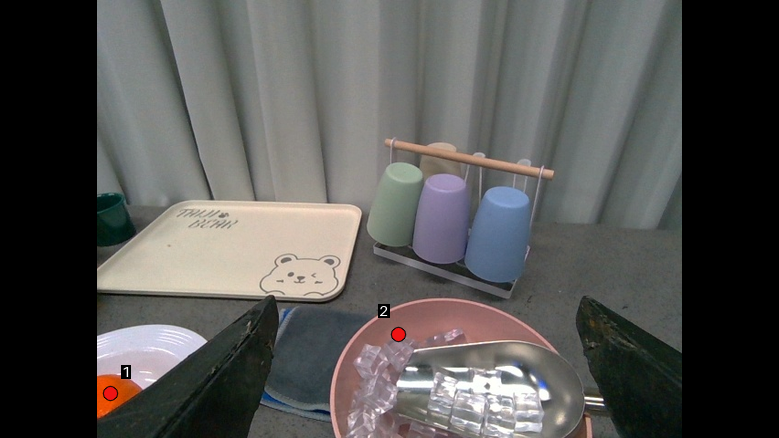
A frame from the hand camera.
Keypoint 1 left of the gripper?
Yes.
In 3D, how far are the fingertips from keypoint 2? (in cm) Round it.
28
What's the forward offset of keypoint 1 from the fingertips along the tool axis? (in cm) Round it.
13
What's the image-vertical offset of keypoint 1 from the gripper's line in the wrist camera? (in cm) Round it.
down: 23
